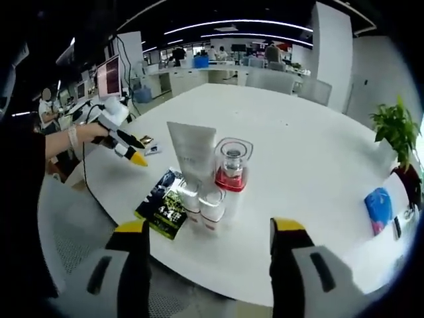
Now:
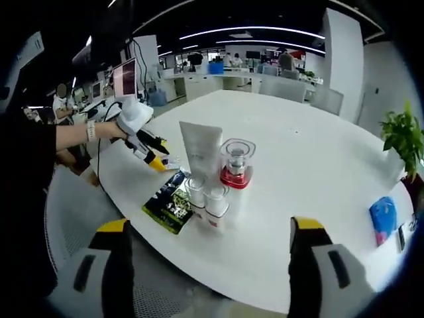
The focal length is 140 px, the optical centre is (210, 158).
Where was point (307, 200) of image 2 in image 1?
[302, 195]
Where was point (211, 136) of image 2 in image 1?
[204, 137]
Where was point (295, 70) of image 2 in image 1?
[281, 62]
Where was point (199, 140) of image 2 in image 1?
[191, 142]
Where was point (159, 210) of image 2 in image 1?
[152, 214]
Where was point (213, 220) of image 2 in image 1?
[210, 224]
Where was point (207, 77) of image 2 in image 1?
[192, 72]
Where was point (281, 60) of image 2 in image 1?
[268, 53]
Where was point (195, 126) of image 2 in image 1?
[186, 127]
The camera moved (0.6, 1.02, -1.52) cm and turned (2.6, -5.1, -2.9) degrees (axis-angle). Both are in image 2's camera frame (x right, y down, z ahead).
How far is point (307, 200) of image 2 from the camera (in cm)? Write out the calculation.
In image 1: (302, 195)
Lens distortion: too large to triangulate
Depth ≈ 25.7 cm
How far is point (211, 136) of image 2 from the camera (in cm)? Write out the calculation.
In image 1: (204, 137)
Lens distortion: small
With the camera's turn undone = (204, 137) rotated by (-2.6, 5.1, 2.9) degrees = (217, 143)
Disparity in y = 143 − 136 = 7 px, too small to triangulate
Depth ≈ 15.9 cm
